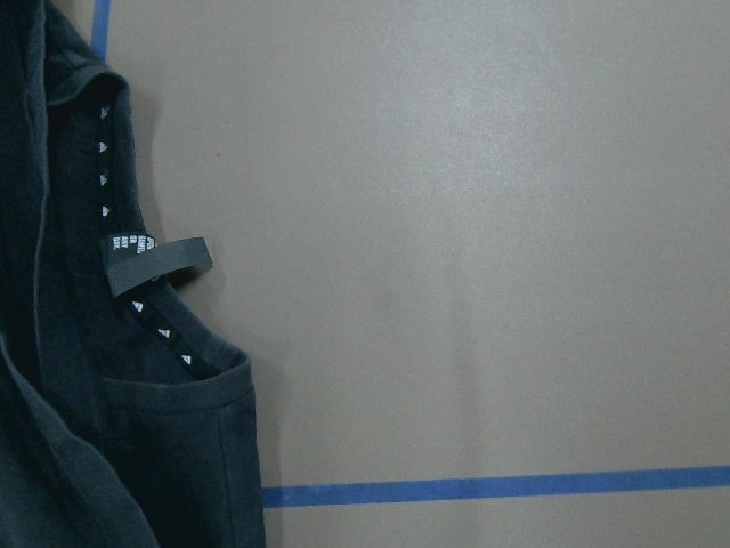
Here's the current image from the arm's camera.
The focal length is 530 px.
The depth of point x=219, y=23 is 323mm.
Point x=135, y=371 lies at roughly 274mm from the camera.
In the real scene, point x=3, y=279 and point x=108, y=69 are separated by 134mm, point to point.
